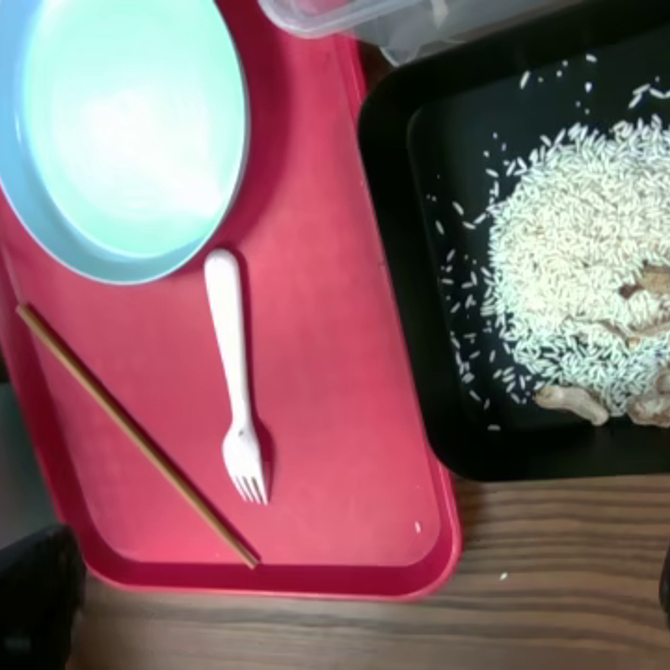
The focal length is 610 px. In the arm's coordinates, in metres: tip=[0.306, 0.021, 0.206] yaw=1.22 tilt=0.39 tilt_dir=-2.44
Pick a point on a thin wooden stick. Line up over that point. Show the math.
Thin wooden stick: pixel (40, 328)
Going straight down, the gripper lands at: (523, 309)
Gap right in the picture ≈ -0.318 m
Gap up in the picture ≈ -0.039 m
Picture right, in the arm's axes = (cos(yaw), sin(yaw)) = (cos(1.22), sin(1.22)) = (0.344, 0.939)
Picture up, in the arm's axes = (-sin(yaw), cos(yaw)) = (-0.939, 0.344)
Move = gap right × picture right + gap up × picture up = -0.318 × (0.344, 0.939) + (-0.039) × (-0.939, 0.344) = (-0.073, -0.312) m
New position = tip + move = (0.306, 0.021) + (-0.073, -0.312) = (0.233, -0.291) m
Length of the move = √((-0.073)² + (-0.312)²) = 0.320 m
Lined up to begin with (within 0.02 m)? 0.320 ≥ 0.02, so no
